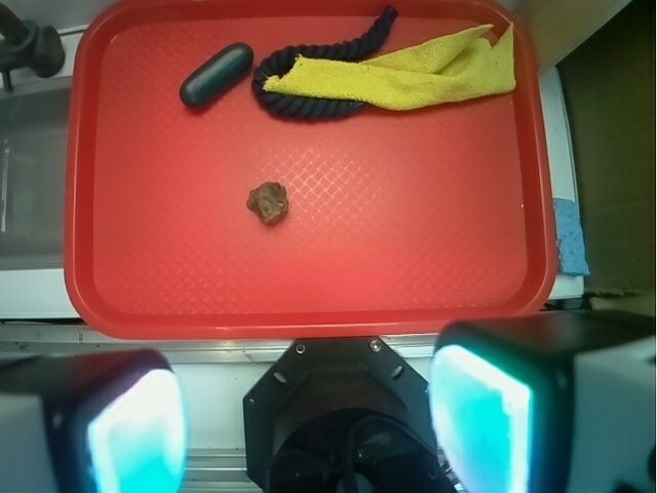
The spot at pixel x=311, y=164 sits 0.29 metres from the camera.
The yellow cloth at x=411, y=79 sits 0.28 metres from the camera.
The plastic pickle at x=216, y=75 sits 0.28 metres from the camera.
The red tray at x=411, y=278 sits 0.29 metres from the camera.
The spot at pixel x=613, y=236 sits 0.27 metres from the camera.
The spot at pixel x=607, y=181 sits 0.28 metres from the camera.
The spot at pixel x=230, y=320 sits 0.28 metres from the camera.
